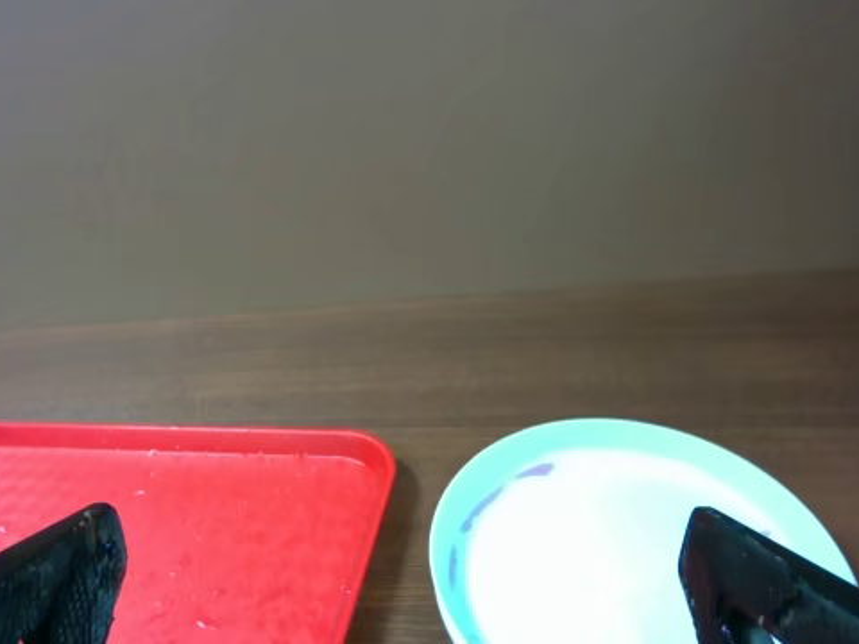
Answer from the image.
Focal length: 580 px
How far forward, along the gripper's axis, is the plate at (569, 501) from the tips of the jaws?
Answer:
About 7.3 inches along the axis.
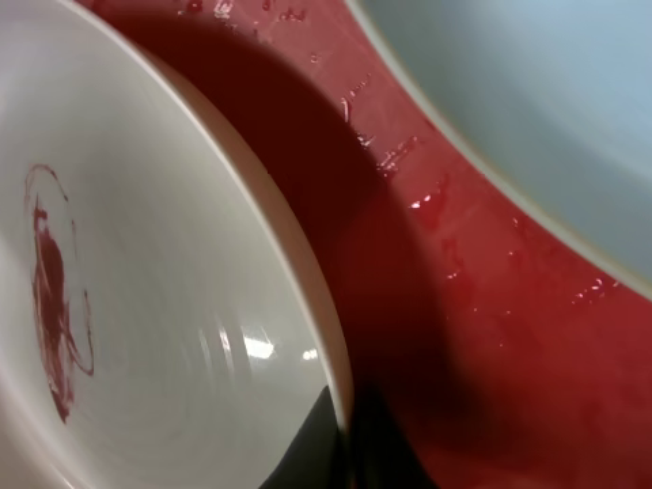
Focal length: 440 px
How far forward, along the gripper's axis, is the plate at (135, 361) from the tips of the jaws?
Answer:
About 1.2 inches along the axis.
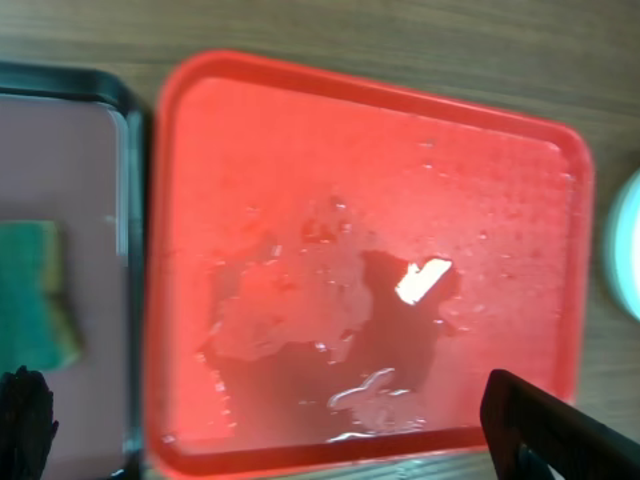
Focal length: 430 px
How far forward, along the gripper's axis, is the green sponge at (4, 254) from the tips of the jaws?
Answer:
About 5.7 inches along the axis.
